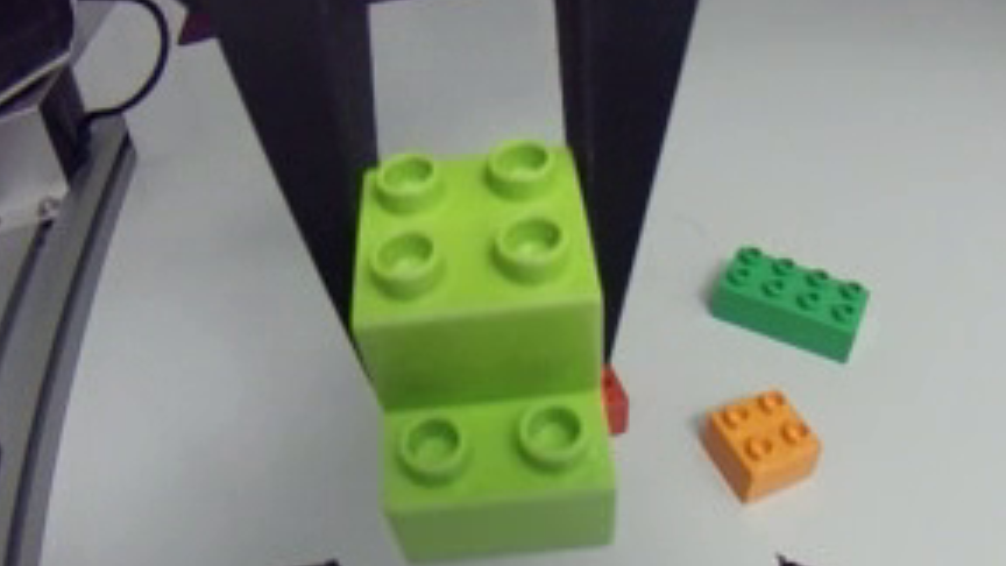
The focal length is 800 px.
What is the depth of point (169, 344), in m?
0.340
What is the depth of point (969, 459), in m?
0.294
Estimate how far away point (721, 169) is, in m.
0.433
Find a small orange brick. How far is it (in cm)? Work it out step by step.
Position in the image: (759, 441)
Edge pixels: (741, 401), (784, 488)
Apparent span = sqrt((784 - 741)^2 + (488 - 401)^2) = 97 px
True span ≈ 3.5 cm
Depth = focal length * true span / apparent span = 800 * 3.5 / 97 = 28.9 cm
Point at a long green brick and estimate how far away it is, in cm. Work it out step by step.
Position in the image: (480, 281)
Edge pixels: (359, 285), (592, 261)
Apparent span = sqrt((592 - 359)^2 + (285 - 261)^2) = 234 px
True span ≈ 3.0 cm
Depth = focal length * true span / apparent span = 800 * 3.0 / 234 = 10.3 cm
